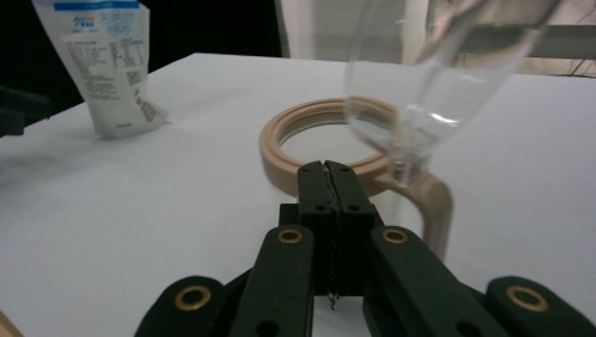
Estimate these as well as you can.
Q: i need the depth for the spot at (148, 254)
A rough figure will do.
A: Estimated at 23 centimeters.
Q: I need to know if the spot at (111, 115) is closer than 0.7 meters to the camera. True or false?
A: true
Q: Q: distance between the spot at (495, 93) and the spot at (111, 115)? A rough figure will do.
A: That's roughly 46 centimeters.
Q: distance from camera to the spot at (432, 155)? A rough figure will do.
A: I'd say 29 centimeters.
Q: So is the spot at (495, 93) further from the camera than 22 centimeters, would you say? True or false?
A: true
